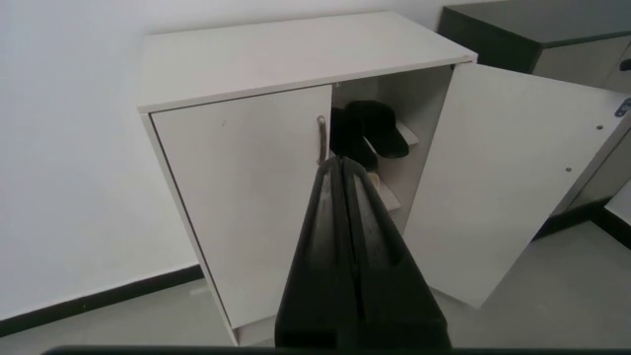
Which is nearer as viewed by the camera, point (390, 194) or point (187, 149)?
point (187, 149)

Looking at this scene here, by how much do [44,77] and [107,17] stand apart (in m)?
0.16

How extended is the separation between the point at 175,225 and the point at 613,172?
4.909 ft

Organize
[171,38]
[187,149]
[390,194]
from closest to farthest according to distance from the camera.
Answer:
[187,149] → [171,38] → [390,194]

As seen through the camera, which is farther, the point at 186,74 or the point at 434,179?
the point at 434,179

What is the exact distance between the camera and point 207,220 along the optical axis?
53.3 cm

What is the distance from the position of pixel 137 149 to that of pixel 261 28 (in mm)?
383

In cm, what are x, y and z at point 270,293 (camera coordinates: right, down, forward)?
(-10.3, 26.3, 76.4)

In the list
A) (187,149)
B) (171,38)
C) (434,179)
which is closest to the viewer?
(187,149)

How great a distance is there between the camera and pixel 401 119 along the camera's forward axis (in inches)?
30.14

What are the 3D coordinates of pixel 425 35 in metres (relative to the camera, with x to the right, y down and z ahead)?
(0.199, -0.261, 0.575)

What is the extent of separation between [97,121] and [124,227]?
0.31 m

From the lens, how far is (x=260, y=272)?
0.69 m

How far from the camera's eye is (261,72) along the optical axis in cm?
45.1

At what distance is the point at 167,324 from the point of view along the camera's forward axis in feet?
3.18

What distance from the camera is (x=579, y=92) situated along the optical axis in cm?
47.5

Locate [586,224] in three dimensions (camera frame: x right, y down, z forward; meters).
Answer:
(1.148, 0.178, 1.356)

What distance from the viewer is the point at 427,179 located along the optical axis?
0.70 meters

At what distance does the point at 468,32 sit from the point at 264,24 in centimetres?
45.0

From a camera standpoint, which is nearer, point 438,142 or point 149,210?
point 438,142

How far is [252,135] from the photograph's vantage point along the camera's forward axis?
46.4 centimetres

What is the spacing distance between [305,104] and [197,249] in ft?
1.02

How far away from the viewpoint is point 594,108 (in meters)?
0.48
